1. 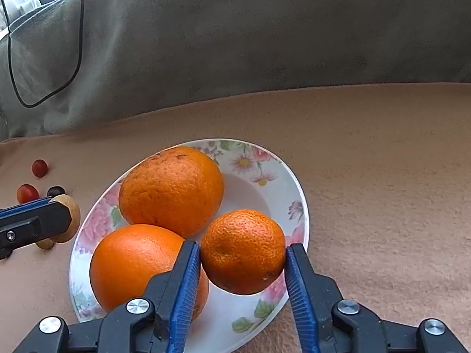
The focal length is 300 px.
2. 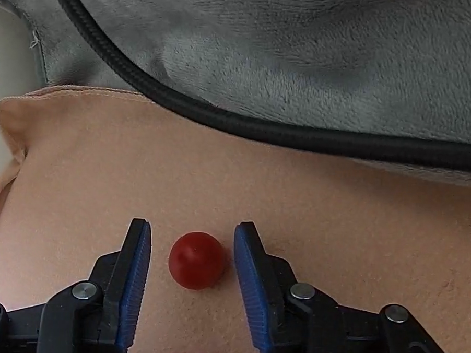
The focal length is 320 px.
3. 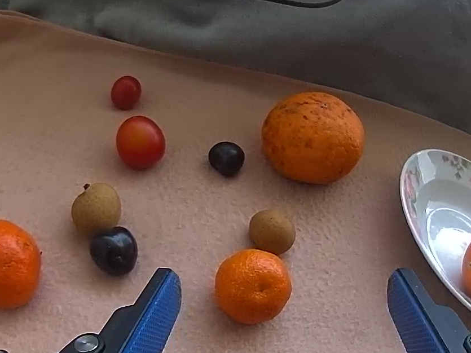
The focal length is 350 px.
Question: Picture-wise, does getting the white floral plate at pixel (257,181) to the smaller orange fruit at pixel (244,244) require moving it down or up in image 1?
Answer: down

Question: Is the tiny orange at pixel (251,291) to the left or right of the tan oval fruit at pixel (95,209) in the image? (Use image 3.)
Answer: right

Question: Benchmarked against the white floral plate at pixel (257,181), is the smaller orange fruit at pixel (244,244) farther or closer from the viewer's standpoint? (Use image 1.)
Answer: closer

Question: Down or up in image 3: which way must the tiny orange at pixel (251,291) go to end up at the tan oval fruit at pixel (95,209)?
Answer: up

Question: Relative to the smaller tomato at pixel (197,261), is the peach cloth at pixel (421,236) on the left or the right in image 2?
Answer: right

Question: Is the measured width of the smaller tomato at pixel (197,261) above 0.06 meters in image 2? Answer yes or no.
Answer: no

